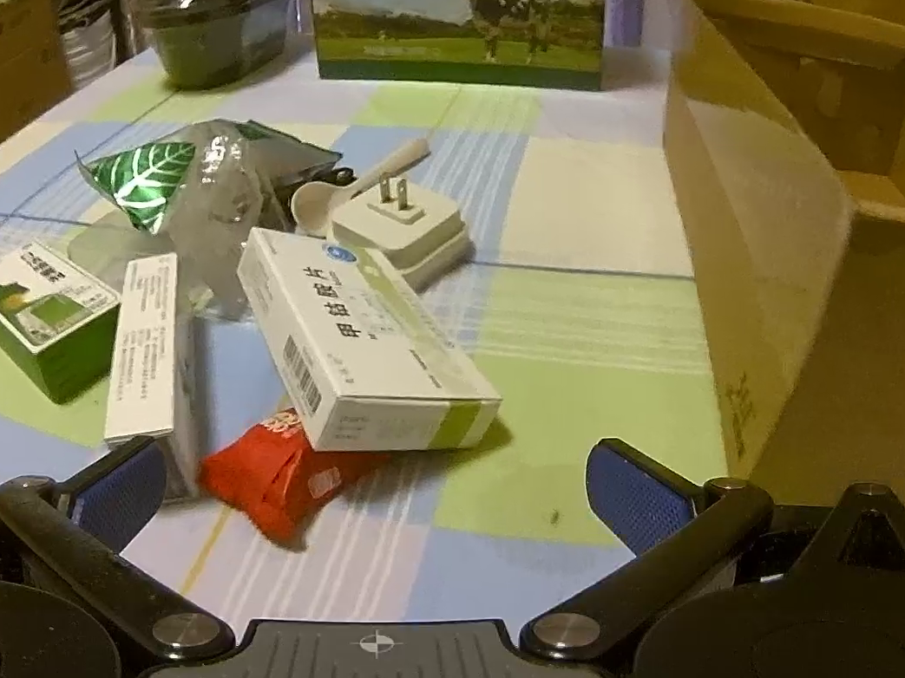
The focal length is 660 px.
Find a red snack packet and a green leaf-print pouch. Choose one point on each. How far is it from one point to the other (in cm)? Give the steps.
Red snack packet: at (283, 468), depth ~ 22.3 cm
Green leaf-print pouch: at (142, 182), depth ~ 34.0 cm
Offset in the image plane ~ 15.5 cm
Depth offset = 34.0 - 22.3 = 11.7 cm
Total distance = sqrt(offset in the image plane**2 + depth offset**2) = sqrt(15.5**2 + 11.7**2) = 19.4 cm
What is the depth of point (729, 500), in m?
0.082
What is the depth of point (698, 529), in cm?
7.7
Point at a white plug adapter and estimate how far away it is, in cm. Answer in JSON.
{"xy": [403, 229], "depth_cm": 33.4}
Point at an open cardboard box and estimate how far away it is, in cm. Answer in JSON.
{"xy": [837, 243], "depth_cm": 14.1}
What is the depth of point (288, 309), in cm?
24.9
